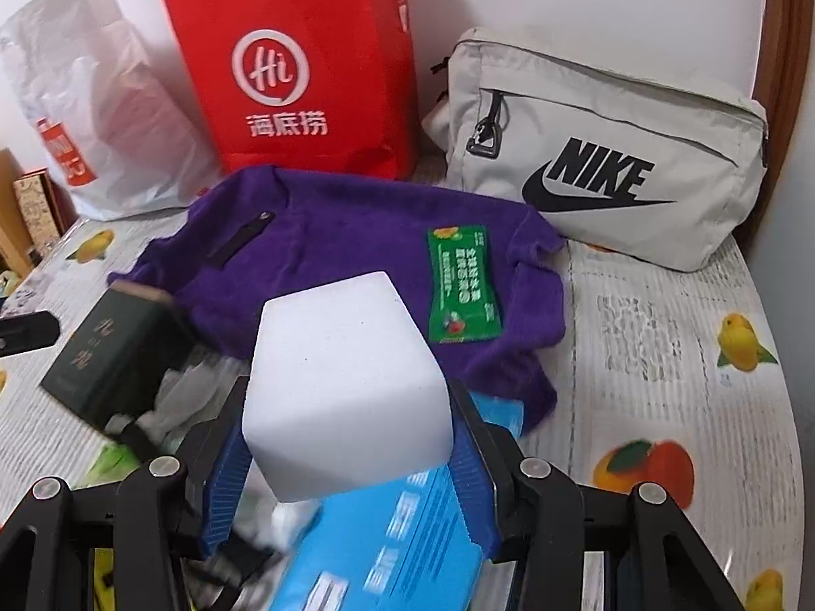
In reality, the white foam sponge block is 50 millimeters wide.
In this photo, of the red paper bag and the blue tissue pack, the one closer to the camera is the blue tissue pack.
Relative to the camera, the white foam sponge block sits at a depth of 96 millimeters.
